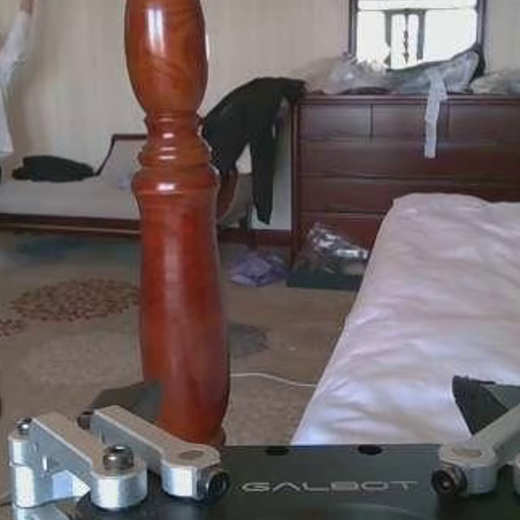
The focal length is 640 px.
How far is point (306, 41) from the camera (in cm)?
355.2
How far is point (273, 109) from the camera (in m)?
2.877
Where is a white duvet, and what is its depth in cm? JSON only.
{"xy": [507, 293], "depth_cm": 91.8}
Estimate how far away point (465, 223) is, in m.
1.380
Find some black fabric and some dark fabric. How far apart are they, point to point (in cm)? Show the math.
Black fabric: pixel (37, 167), depth ≈ 381.3 cm
Dark fabric: pixel (243, 121), depth ≈ 288.3 cm
Gap in the image plane ≈ 128.4 cm
Depth gap = 381.3 - 288.3 = 93.0 cm
Total distance = √(gap in the image plane² + depth gap²) = √(128.4² + 93.0²) = 158.5 cm
